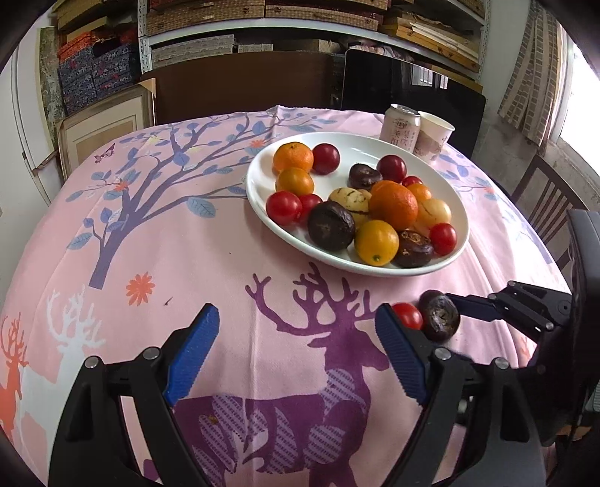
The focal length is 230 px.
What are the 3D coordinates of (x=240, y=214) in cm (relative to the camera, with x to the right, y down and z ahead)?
(-5.8, -3.5, 23.6)

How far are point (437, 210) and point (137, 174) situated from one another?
40.7cm

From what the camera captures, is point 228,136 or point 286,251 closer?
point 286,251

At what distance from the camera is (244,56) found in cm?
73.2

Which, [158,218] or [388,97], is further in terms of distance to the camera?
[388,97]

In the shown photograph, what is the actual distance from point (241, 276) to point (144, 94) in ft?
3.509

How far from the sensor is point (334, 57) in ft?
2.596

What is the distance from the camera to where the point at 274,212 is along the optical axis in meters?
0.184

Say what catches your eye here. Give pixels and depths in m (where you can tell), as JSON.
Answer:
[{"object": "wooden chair", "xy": [544, 210]}, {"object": "dark passion fruit", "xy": [439, 315], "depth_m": 0.150}, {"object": "paper cup", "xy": [433, 137], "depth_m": 0.312}, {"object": "red plum", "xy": [408, 315], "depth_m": 0.146}, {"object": "white plate", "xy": [263, 187], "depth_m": 0.237}, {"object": "drink can", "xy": [400, 127], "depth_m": 0.307}]

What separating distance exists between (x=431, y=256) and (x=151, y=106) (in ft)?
3.719

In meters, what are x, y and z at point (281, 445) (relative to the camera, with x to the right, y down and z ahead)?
(-0.010, 0.125, 0.105)

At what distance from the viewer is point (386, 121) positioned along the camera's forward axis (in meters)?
0.321

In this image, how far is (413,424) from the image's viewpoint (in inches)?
4.38

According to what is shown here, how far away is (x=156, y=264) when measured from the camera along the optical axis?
0.610 ft

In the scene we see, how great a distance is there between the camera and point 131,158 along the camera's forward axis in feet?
1.050

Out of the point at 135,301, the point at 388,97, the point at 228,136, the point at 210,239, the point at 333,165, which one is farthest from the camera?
the point at 388,97

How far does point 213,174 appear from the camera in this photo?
0.943 ft

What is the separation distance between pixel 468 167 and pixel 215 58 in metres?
1.031
